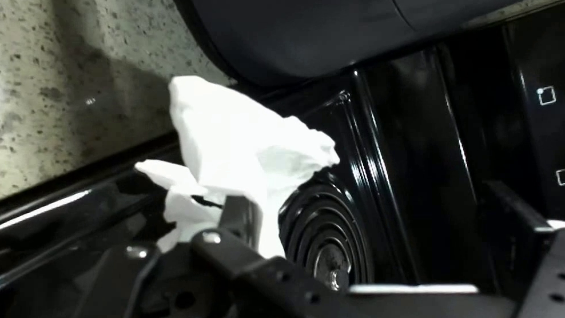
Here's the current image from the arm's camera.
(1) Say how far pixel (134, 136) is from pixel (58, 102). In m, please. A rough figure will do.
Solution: 0.05 metres
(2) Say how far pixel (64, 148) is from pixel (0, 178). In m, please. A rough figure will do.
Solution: 0.04 metres
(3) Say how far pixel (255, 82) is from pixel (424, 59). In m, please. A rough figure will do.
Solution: 0.17 metres
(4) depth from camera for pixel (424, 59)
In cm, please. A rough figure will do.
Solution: 40 centimetres
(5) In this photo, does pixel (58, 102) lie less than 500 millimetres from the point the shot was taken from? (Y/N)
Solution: Y
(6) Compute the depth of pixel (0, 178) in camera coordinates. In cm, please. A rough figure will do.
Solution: 20 centimetres
